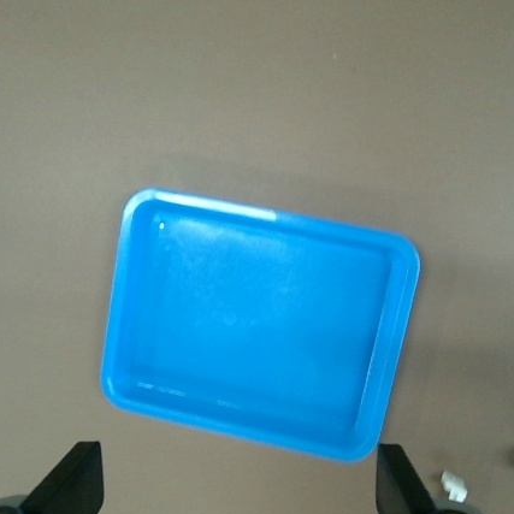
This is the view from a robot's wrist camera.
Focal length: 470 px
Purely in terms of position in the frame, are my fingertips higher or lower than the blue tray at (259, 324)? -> lower
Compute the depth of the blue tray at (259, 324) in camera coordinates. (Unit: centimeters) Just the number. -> 55.2
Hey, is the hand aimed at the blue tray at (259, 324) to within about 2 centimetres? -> yes
